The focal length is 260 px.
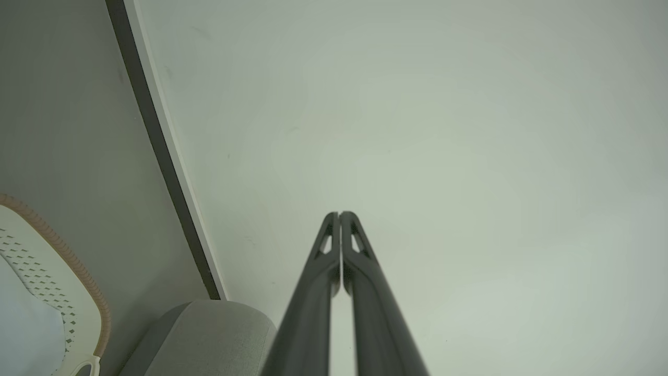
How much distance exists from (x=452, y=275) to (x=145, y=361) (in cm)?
86.9

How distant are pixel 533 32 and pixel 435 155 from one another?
31.0cm

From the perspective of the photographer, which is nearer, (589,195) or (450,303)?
(589,195)

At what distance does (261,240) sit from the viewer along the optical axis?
79.4 cm

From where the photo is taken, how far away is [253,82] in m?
0.564

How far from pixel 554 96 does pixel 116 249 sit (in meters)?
1.036

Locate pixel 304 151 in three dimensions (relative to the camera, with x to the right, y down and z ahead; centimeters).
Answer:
(-7.6, -12.1, 64.2)

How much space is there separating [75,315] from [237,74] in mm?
523

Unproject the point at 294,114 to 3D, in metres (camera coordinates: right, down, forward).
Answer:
(-0.094, -0.199, 0.597)

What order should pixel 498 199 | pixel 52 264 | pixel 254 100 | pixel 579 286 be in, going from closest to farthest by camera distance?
pixel 52 264, pixel 254 100, pixel 498 199, pixel 579 286

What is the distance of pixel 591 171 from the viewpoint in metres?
0.626

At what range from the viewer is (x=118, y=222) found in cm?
54.9

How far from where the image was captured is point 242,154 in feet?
2.137

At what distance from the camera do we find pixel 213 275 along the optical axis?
0.868m

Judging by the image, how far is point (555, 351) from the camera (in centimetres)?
104.0

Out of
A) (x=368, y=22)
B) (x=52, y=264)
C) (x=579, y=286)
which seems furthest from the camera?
(x=579, y=286)

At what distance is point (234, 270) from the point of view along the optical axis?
865 mm

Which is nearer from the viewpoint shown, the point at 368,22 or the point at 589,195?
the point at 368,22

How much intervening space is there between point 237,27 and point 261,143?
9.70 inches

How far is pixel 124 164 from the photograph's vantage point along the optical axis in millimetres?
565

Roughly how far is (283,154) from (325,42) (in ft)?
0.889

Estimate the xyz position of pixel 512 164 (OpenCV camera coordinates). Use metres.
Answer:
(0.450, -0.089, 0.636)

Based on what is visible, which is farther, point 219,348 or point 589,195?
point 589,195
